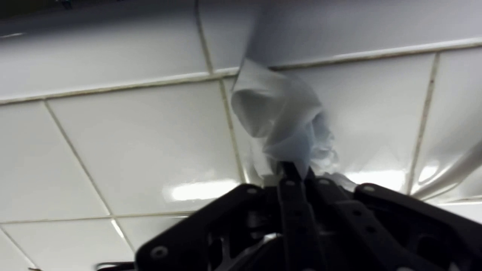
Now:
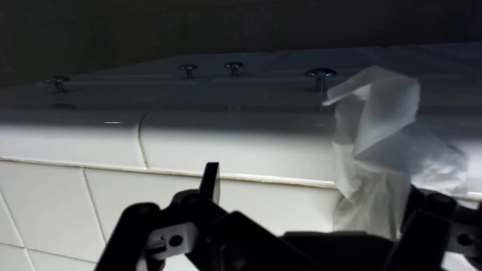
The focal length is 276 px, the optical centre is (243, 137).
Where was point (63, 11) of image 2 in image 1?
out of view
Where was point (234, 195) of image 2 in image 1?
[79, 113]
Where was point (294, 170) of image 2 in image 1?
[125, 70]
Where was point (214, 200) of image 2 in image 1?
on the gripper
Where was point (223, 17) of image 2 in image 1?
out of view
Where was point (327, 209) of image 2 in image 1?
[175, 107]
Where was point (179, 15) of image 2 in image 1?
out of view
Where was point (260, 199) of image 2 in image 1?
[106, 112]
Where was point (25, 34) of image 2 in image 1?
out of view
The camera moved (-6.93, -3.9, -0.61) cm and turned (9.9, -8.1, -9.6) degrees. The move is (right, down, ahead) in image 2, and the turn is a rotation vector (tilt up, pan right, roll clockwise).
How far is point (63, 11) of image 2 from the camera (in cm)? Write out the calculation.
In image 1: out of view, so can't triangulate
Estimated depth ~ 119.5 cm
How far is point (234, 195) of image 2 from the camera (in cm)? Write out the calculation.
In image 1: (79, 113)
Lens distortion: small
With the camera's turn undone = (79, 113) rotated by (-9.9, 8.1, 9.6) degrees = (131, 139)
Parallax in x = 131 - 234 = -103 px
Pixels from centre = 131 - 243 = -112 px
Depth = (focal length * move right - pixels from centre * move ahead) / parallax = (276 * (-6.93) - (-112) * (-0.61)) / (-103) = (-1912.68 - 68.32) / (-103) = -1981 / (-103) = 19.2 cm
